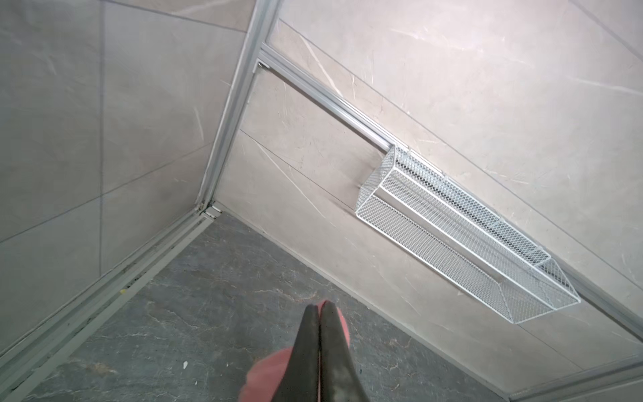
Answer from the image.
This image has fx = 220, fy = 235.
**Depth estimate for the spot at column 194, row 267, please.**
Roughly 20.1 inches from the viewpoint.

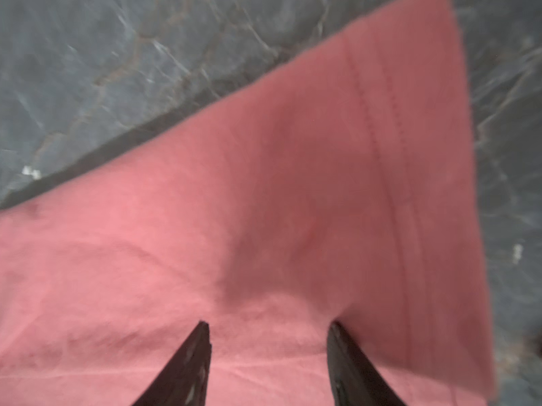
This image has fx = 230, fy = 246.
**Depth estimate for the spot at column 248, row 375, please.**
Roughly 4.4 inches from the viewpoint.

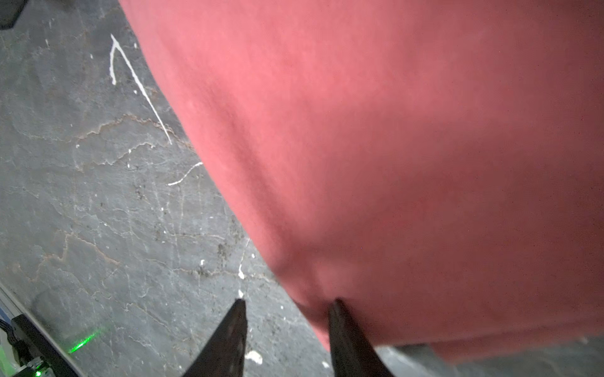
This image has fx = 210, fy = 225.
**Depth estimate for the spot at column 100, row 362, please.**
Roughly 8.9 inches from the viewpoint.

